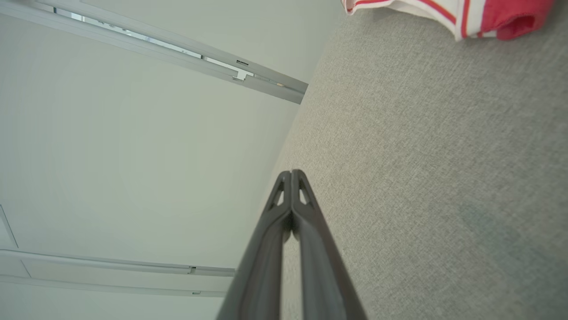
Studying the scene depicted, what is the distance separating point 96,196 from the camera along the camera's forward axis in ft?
2.314

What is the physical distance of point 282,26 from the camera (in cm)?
61.9

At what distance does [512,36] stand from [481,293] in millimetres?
142

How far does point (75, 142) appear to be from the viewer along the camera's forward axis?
62.2cm

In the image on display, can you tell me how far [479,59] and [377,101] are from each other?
3.28 inches

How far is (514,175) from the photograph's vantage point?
10.8cm

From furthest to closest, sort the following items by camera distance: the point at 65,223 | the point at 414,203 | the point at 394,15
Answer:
1. the point at 65,223
2. the point at 394,15
3. the point at 414,203

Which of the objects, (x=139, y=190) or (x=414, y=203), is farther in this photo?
(x=139, y=190)

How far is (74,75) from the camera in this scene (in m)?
0.553

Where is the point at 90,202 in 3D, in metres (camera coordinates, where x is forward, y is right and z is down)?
(0.707, -0.637, 0.141)

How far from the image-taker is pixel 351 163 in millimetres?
223

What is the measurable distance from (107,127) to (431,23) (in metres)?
0.779

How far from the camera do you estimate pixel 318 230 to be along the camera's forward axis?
7.0 cm

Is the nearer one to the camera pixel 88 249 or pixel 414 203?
pixel 414 203

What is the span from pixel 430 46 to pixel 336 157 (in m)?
0.132

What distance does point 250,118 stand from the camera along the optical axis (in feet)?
2.336

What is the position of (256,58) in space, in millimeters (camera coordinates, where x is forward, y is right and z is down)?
(656, -80, -303)

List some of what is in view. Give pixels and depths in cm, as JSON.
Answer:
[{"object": "garment", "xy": [448, 13], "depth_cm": 13.9}]
